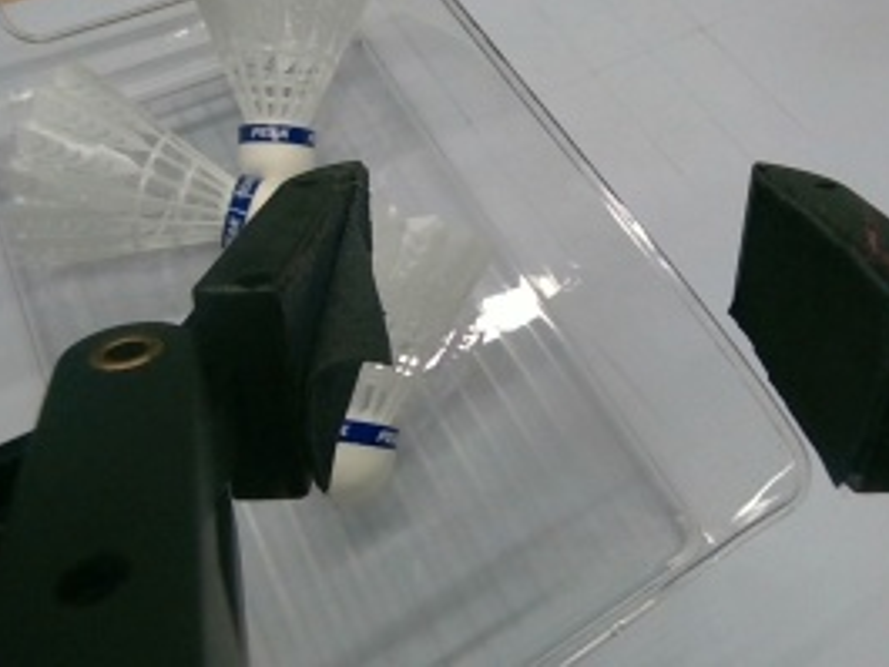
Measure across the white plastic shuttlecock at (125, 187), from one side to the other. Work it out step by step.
Actual size ≈ 4.7 cm
Edge pixels: (83, 260), (161, 127)
Size in the image = √((161 − 83)² + (260 − 127)²) = 154 px
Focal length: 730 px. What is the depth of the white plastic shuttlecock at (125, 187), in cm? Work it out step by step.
Distance = focal length × actual size / size in the image = 730 × 4.7 / 154 = 22.3 cm
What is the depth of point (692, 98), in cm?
30.5
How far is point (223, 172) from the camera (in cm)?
23.2
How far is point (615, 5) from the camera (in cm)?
33.2
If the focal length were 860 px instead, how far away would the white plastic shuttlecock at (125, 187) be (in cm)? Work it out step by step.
Distance = focal length × actual size / size in the image = 860 × 4.7 / 154 = 26.2 cm
